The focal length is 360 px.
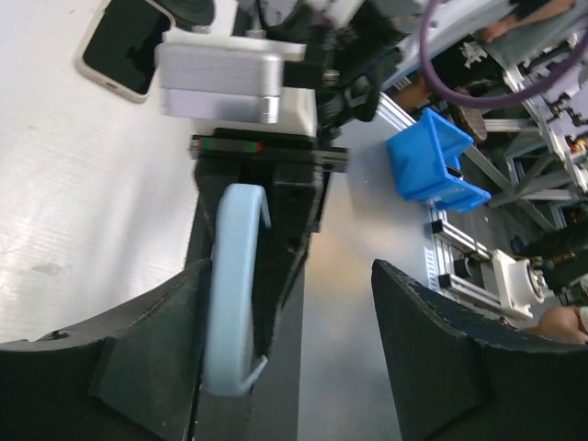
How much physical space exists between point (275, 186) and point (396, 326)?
0.086m

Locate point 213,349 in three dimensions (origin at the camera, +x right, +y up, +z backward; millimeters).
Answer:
(-25, -37, -109)

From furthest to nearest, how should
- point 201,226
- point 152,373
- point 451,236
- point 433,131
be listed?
1. point 451,236
2. point 433,131
3. point 201,226
4. point 152,373

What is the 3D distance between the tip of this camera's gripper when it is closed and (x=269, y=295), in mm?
57

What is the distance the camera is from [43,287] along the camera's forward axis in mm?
291

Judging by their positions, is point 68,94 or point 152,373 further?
point 68,94

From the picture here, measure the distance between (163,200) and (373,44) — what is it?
28.0 centimetres

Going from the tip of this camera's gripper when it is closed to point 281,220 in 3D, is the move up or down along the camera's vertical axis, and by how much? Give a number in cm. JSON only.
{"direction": "up", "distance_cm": 2.0}

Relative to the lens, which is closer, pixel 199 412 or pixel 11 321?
pixel 11 321

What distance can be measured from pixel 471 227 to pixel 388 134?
259.5 cm

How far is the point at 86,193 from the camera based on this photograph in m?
0.337

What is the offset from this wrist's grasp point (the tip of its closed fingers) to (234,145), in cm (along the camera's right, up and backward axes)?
(-2.8, 5.6, -2.5)

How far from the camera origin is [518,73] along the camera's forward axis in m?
2.004

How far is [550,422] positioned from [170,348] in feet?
0.275

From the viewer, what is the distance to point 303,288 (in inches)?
18.90

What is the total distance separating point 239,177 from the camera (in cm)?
17.4

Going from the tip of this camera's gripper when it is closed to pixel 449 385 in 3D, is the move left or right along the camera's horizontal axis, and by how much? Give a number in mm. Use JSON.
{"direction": "right", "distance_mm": 33}

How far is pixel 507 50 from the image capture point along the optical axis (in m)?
1.850

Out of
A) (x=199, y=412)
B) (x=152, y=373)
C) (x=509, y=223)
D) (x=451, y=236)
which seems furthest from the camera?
(x=509, y=223)

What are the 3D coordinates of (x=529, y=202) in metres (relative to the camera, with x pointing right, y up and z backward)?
(2.441, 0.249, -3.731)

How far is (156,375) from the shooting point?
0.087 meters

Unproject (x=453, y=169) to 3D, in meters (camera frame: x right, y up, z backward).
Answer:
(0.347, 0.125, -0.791)

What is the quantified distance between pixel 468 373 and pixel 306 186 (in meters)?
0.115

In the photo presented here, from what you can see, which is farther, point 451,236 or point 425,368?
point 451,236

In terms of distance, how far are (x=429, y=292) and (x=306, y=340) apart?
0.375 m

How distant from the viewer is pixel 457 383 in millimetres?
70

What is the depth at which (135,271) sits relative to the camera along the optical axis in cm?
34.5
